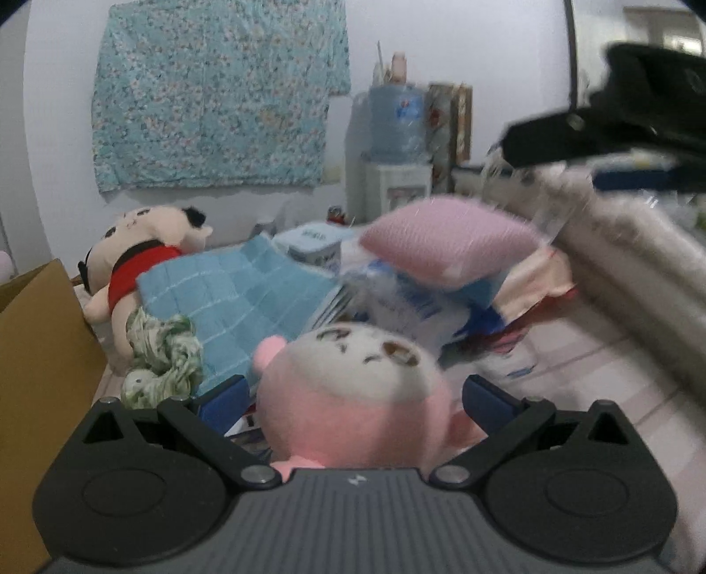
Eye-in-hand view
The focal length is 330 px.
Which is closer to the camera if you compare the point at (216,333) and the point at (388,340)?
The point at (388,340).

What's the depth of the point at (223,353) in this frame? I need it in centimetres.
Approximately 20.8 centimetres.

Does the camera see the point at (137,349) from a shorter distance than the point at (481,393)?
No.

